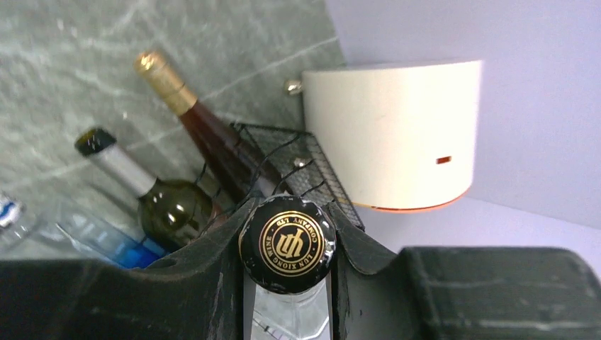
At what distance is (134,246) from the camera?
0.33 m

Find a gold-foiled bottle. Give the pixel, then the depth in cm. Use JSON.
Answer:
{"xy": [191, 117], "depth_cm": 32.4}

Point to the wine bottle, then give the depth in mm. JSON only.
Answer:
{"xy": [287, 248], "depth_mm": 95}

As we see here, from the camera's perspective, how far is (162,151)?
1.181ft

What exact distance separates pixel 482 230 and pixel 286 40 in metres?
0.51

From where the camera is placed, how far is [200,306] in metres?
0.06

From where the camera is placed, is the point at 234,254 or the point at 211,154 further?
the point at 211,154

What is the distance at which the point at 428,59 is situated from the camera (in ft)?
1.58

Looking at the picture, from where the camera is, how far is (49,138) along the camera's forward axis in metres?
0.28

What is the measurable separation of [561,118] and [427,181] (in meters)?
0.25

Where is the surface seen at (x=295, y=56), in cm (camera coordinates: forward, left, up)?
(48.1, 1.7, 17.6)

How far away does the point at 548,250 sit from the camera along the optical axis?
1.34 inches

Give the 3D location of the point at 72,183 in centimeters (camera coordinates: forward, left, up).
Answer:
(30.2, 23.1, -1.5)

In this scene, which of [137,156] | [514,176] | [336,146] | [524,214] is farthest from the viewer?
[524,214]

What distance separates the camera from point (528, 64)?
16.03 inches

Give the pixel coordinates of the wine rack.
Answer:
[301, 163]

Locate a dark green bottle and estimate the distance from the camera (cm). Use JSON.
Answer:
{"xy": [163, 198], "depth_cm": 30.4}

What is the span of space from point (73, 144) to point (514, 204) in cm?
70.5

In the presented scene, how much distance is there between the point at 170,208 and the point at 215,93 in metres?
0.16

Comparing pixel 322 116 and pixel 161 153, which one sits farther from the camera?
pixel 322 116

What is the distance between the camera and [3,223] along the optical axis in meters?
0.22
